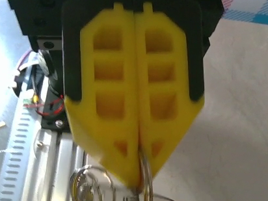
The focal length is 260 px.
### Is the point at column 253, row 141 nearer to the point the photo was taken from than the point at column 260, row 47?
yes

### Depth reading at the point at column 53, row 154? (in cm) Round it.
~43 cm

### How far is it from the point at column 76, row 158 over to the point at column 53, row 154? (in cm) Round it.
~4 cm

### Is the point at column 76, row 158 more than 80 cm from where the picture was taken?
no

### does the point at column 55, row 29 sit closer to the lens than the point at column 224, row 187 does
yes

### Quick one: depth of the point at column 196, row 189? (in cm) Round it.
~44 cm

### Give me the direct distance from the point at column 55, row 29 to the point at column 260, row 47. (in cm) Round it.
~65 cm

